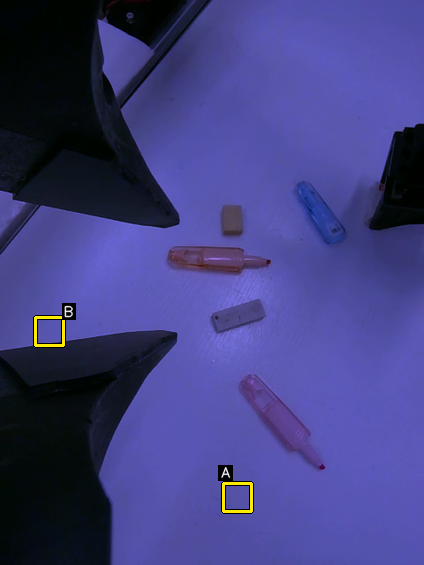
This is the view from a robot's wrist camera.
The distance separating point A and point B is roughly 24.8 cm.
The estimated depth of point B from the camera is 35.7 cm.
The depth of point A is 32.7 cm.
